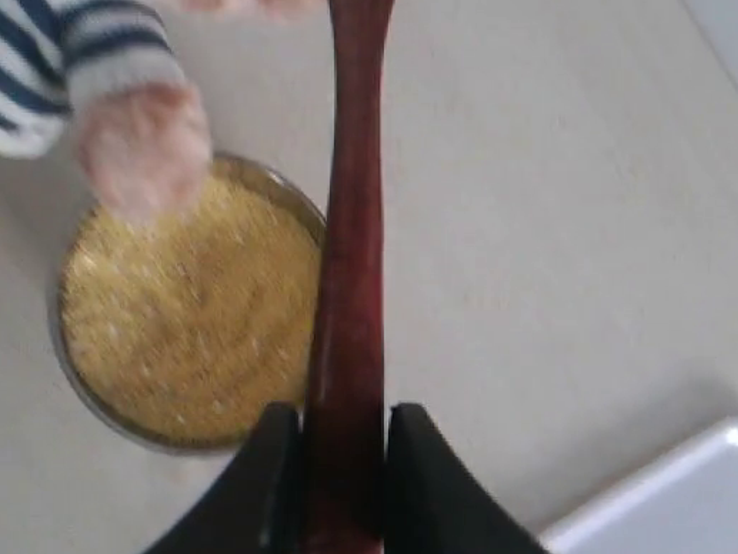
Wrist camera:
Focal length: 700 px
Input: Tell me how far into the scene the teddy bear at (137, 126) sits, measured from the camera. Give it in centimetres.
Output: 23.0 centimetres
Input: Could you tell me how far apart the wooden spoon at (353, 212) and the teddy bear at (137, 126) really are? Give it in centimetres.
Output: 14.4 centimetres
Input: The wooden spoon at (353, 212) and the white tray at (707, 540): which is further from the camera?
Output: the white tray
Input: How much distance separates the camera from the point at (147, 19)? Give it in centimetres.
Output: 25.1 centimetres
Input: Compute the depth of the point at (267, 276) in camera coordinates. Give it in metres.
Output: 0.357 metres
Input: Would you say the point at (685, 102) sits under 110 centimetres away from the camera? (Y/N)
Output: Y
